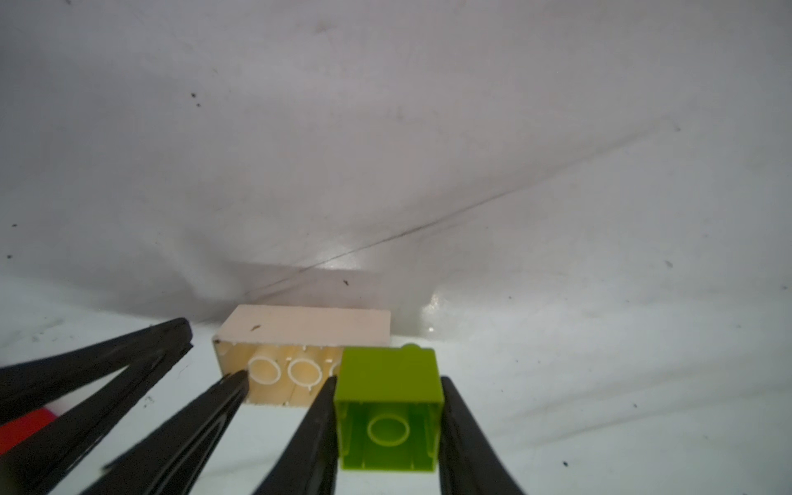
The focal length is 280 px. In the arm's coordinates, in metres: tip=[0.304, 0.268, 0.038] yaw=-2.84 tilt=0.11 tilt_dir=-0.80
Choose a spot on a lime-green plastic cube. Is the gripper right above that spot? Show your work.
Lime-green plastic cube: at (389, 389)
Spot straight below the gripper: (389, 396)
Error right in the image ≈ 0.000 m
Error up in the image ≈ 0.014 m
Image right, in the arm's axes = (cos(yaw), sin(yaw)) = (cos(-2.84), sin(-2.84)) = (-0.955, -0.297)
Image up, in the arm's axes = (-sin(yaw), cos(yaw)) = (0.297, -0.955)
Move = error right × image right + error up × image up = 0.000 × (-0.955, -0.297) + 0.014 × (0.297, -0.955) = (0.004, -0.013) m
New position = tip + move = (0.304, 0.268) + (0.004, -0.013) = (0.308, 0.255) m
Distance to move = √(0.004² + (-0.013)²) = 0.014 m
Lined up (within 0.02 m)? 0.014 < 0.02, so yes
